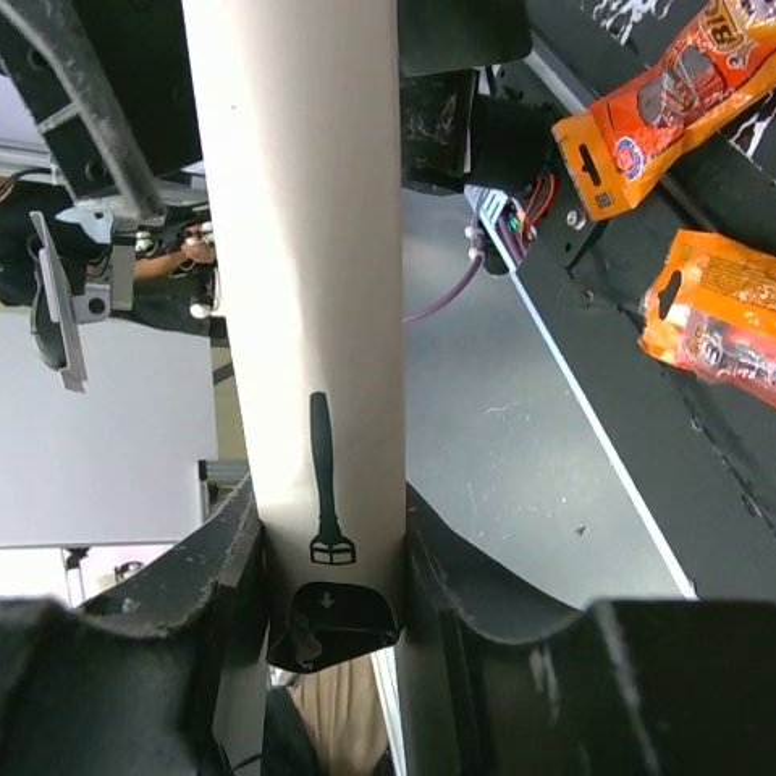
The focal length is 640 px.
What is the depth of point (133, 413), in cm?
239.3
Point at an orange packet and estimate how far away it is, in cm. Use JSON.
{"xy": [742, 47], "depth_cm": 29.3}
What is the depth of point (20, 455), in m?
2.189
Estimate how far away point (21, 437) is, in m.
2.230
